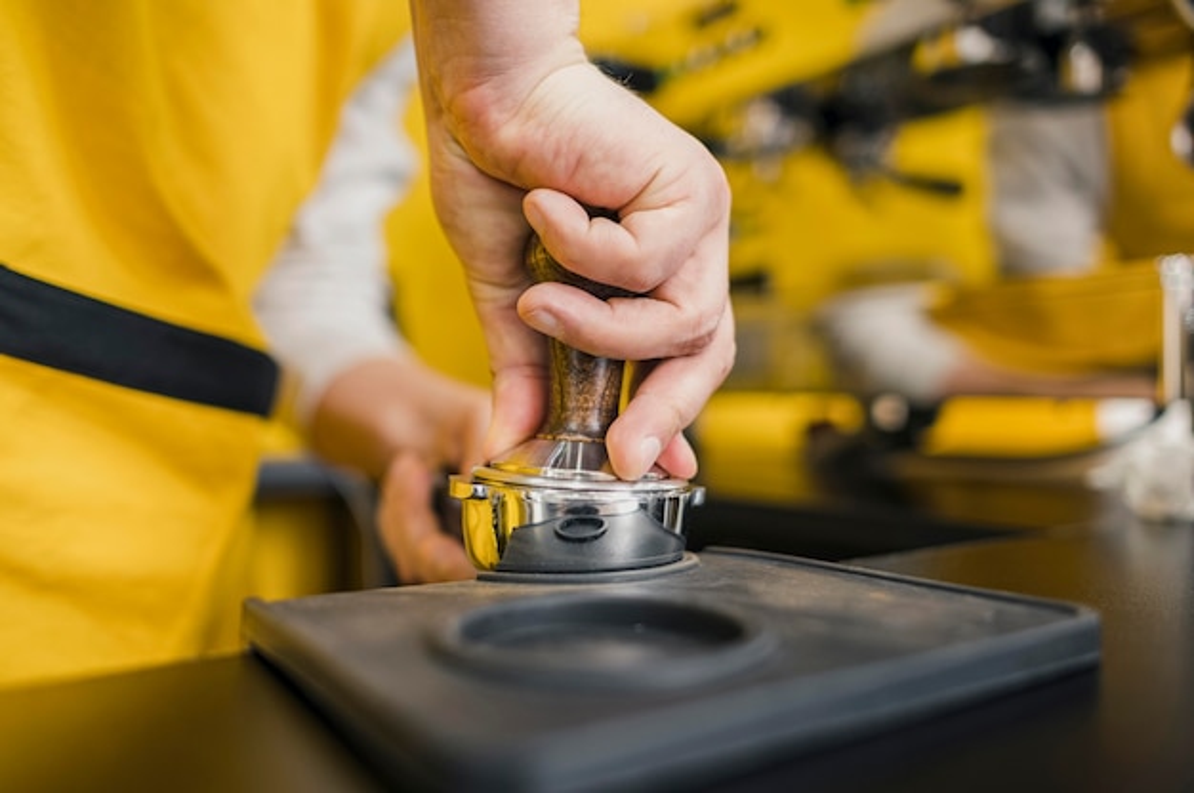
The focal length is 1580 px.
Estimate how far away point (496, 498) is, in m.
0.469
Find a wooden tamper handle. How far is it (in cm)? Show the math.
Position in the image: (576, 368)
Endpoints: (536, 235), (592, 441)
Apparent size = √((592 - 536)² + (441 - 235)²) = 213 px
Actual size ≈ 6.6 cm
Depth = focal length × actual size / apparent size = 1580 × 6.6 / 213 = 49.0 cm
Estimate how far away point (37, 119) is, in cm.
58.0
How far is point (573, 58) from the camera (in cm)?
47.0
